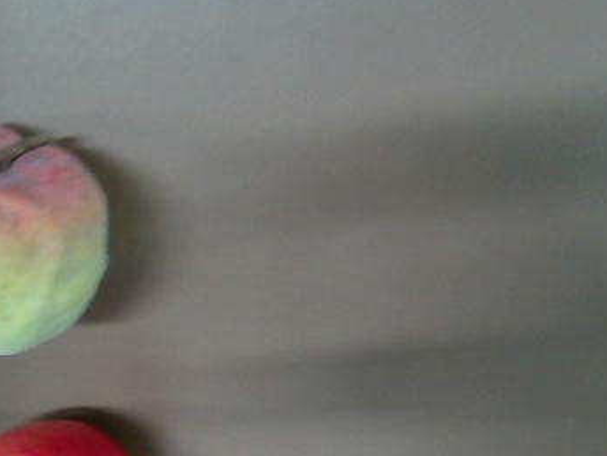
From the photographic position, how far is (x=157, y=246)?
0.853ft

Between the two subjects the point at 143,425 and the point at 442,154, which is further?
the point at 143,425

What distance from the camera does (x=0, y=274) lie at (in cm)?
19.3

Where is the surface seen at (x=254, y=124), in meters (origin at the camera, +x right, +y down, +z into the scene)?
(-0.017, -0.036, 0.246)

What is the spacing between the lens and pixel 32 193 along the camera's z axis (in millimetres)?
204

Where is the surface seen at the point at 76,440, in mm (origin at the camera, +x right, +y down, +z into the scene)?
(-87, 81, 249)

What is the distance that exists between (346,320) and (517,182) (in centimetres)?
7.9

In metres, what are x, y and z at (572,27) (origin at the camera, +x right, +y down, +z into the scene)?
(0.087, -0.064, 0.232)

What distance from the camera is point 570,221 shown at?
0.248 metres

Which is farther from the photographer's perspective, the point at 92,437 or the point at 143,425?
the point at 143,425

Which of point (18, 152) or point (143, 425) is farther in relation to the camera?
point (143, 425)

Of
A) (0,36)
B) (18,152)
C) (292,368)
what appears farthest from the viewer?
(292,368)

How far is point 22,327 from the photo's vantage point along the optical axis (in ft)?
0.670

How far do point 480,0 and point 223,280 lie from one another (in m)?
0.131

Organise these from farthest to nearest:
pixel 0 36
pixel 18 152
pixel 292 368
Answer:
1. pixel 292 368
2. pixel 0 36
3. pixel 18 152

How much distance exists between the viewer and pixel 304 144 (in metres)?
0.247

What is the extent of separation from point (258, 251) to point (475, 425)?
11.2 centimetres

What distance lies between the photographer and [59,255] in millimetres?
203

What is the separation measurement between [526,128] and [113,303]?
0.545 ft

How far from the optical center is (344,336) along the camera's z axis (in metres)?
0.265

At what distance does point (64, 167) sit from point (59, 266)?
3.6cm

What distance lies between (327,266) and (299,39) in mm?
80

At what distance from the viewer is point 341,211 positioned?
0.252m
